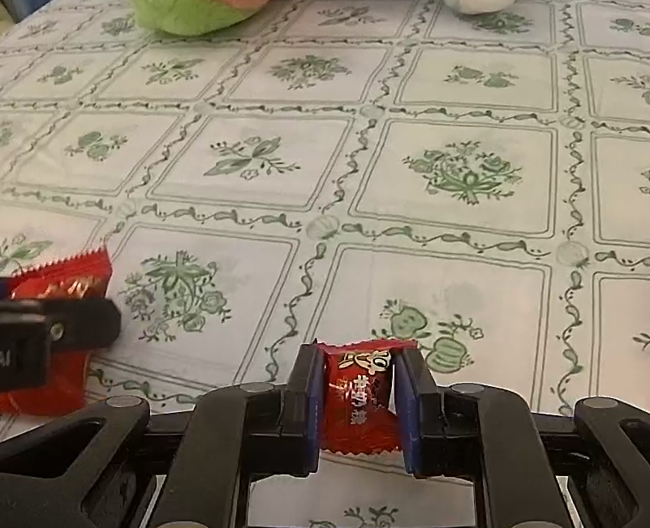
the surface at <637, 457> to the surface at <285, 325> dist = 16.2 centimeters
sensor-to-surface at <27, 82> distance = 41.7 centimeters
depth of the surface at <546, 4> = 38.2 centimeters
closer to viewer the surface at <285, 325> vs the surface at <211, 230> = the surface at <285, 325>
estimated depth of the surface at <211, 93> = 35.1 centimeters
nearest to cam (the surface at <637, 457>|the surface at <23, 314>) = the surface at <637, 457>
